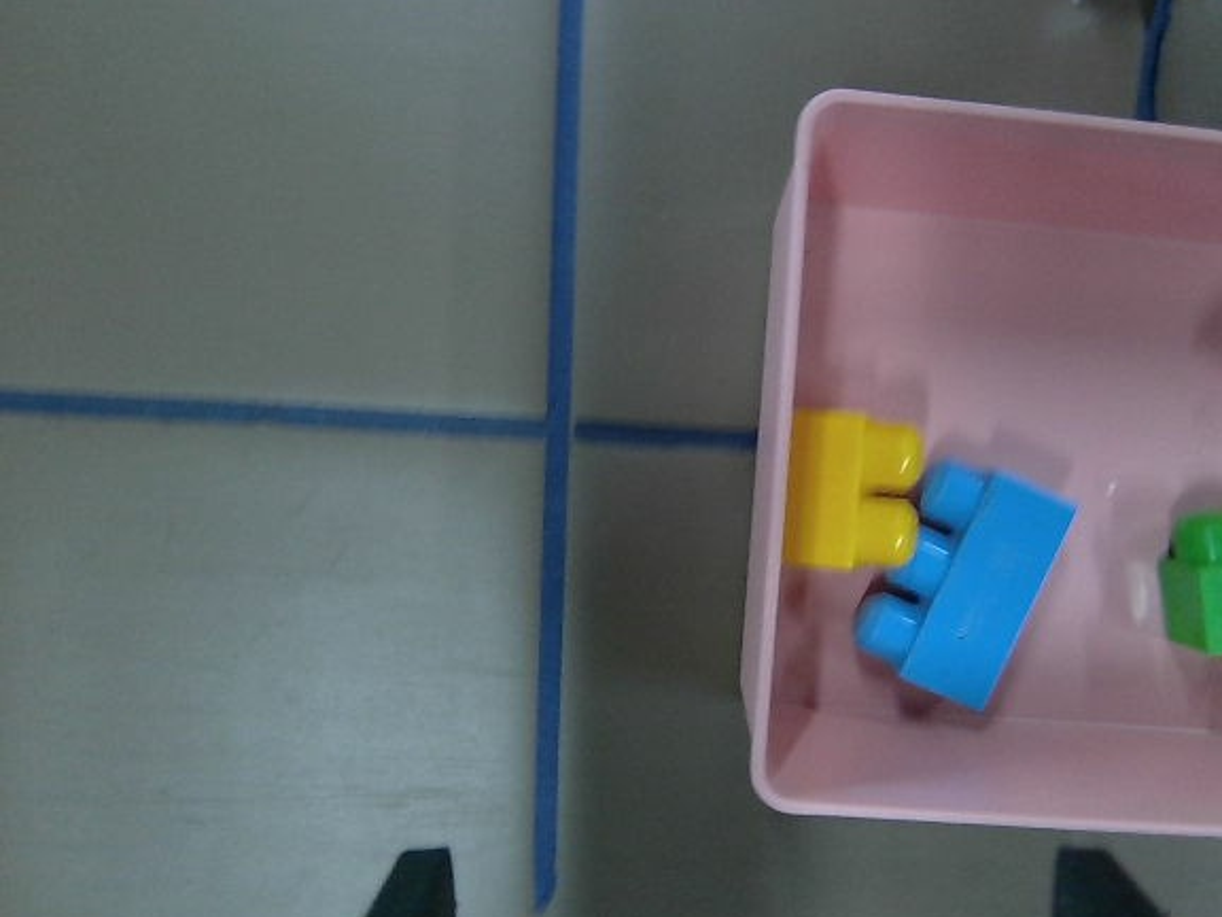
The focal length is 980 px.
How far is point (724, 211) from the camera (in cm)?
42.4
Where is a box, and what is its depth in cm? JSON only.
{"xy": [1061, 792], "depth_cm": 35.6}
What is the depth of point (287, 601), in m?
0.423
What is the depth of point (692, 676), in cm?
43.6
